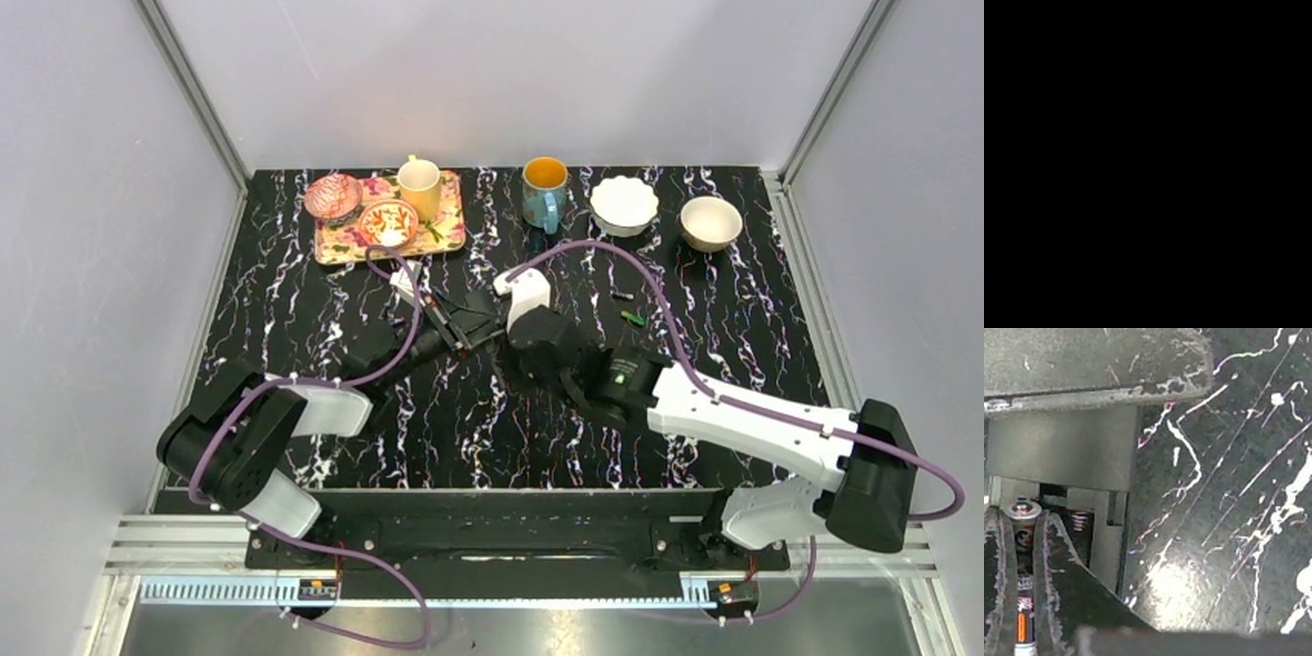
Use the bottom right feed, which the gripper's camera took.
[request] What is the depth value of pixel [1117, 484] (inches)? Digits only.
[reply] 5.7
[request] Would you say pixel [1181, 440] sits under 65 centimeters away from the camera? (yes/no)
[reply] Yes
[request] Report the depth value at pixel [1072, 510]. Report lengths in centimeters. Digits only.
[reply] 14.6
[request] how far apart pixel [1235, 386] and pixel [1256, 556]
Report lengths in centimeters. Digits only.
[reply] 9.6
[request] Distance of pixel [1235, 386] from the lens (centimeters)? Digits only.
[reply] 35.0
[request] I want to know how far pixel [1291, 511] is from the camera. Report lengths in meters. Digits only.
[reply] 0.345
